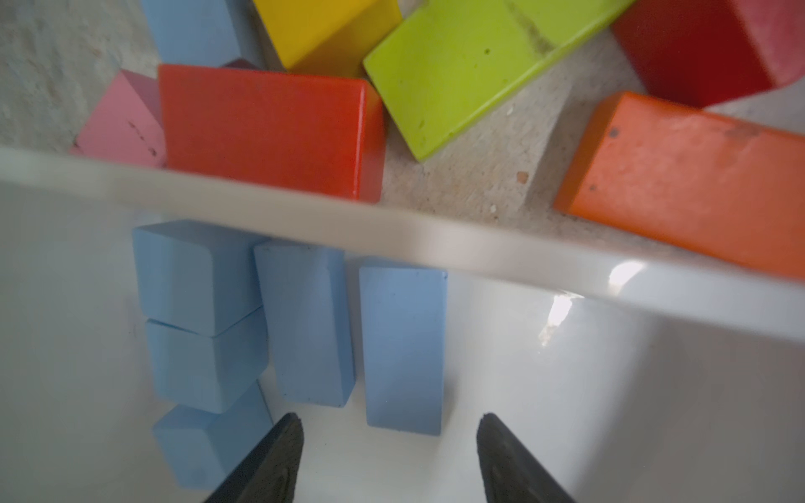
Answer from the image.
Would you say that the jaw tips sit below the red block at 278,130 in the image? Yes
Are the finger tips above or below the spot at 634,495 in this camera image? Above
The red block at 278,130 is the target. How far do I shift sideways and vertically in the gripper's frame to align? Left 0.029 m, up 0.084 m
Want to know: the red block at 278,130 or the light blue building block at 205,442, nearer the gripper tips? The light blue building block
